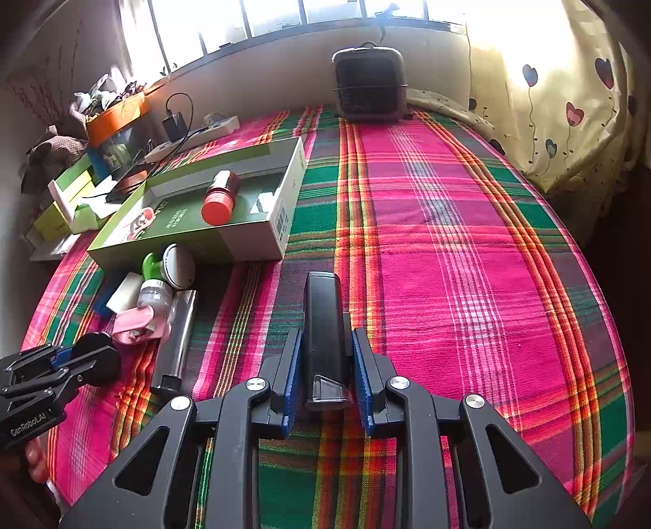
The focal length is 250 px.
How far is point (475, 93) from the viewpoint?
0.366m

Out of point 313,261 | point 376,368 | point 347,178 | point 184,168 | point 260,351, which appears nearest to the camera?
point 376,368

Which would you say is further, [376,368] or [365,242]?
[365,242]

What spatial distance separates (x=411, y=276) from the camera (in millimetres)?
149

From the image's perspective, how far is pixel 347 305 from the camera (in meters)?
0.144

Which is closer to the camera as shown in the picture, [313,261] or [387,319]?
[387,319]

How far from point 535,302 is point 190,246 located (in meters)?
0.247

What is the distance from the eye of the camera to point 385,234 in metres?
0.177

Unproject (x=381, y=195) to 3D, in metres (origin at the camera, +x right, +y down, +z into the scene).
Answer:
(0.051, -0.069, 0.209)

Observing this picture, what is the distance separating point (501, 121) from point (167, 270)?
0.611 m

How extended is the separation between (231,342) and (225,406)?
0.079m

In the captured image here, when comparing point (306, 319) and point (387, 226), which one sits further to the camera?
point (387, 226)

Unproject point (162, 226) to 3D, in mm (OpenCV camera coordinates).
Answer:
(-184, -53, 239)

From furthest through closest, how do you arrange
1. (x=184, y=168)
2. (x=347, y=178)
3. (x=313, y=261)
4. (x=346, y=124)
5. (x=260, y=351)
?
1. (x=346, y=124)
2. (x=184, y=168)
3. (x=347, y=178)
4. (x=313, y=261)
5. (x=260, y=351)

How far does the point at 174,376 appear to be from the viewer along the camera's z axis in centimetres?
11.8

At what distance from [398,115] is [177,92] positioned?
2.047 feet

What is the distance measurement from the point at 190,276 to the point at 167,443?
145 mm

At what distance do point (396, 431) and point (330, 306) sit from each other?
65 mm

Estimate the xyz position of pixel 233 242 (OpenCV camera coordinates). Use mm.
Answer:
(-62, -21, 165)

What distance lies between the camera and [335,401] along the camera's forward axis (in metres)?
0.090

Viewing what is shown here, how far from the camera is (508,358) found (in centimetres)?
10.3

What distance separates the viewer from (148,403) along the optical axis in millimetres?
115

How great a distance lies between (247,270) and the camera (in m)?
0.175
